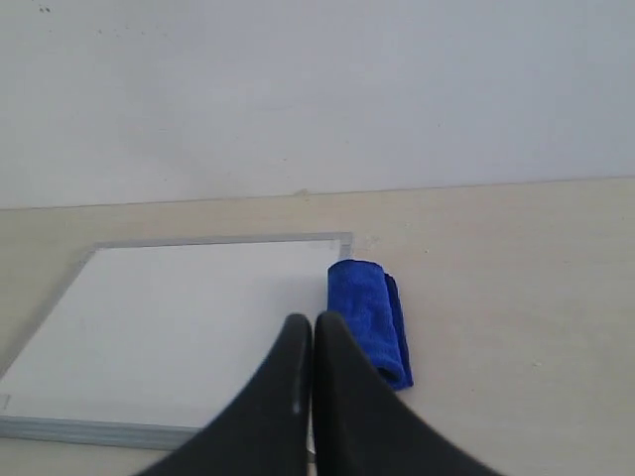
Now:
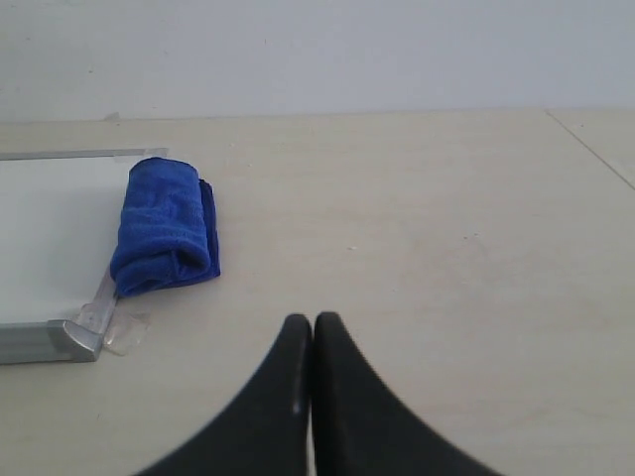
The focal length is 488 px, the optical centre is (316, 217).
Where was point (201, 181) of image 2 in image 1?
[387, 277]
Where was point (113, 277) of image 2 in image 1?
hidden
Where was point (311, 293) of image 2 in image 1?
[498, 414]
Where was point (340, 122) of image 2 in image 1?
[514, 194]
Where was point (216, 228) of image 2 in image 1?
[403, 328]
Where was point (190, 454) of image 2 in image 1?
on the gripper
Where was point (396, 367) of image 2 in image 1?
out of view
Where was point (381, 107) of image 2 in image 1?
[559, 175]
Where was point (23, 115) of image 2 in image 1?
[232, 194]
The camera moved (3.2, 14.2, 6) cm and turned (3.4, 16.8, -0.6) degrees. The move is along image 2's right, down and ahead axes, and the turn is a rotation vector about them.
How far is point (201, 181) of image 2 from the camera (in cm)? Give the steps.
Same point in image 1: (387, 277)
Lens distortion: small
Without the rotation = (387, 277) rotated by (-3.4, -16.8, 0.6) degrees = (242, 307)
Shift in y = 307 - 181 = 126 px
Pixels from centre = 307 - 217 = 90 px
Depth = (focal length × move down - pixels from centre × move ahead) / shift = (488 × 14.2 - 90 × 6) / 126 = (6929.6 - 540) / 126 = 6389.6 / 126 = 50.7 cm
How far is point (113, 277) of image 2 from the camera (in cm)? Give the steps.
Same point in image 1: hidden, so can't triangulate
Depth by eye ≈ 38.5 cm
